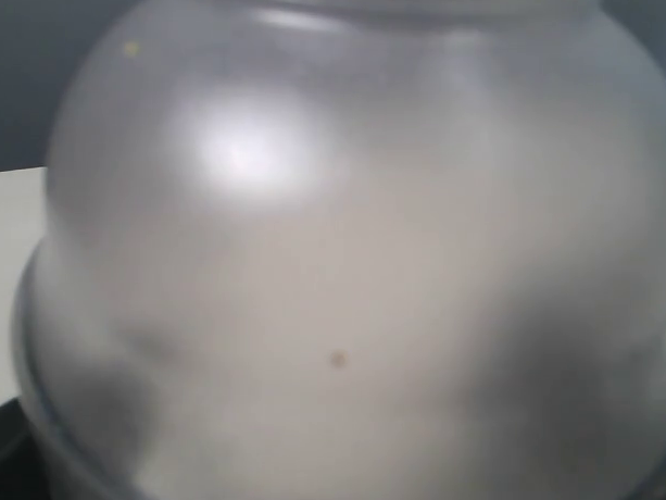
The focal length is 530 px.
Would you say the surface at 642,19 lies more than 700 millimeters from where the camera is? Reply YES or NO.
YES

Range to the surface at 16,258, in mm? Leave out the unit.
328

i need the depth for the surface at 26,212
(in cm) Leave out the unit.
37.2

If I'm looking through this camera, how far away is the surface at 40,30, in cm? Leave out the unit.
64.4

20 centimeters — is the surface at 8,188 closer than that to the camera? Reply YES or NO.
NO

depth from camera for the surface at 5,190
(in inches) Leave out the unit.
15.5

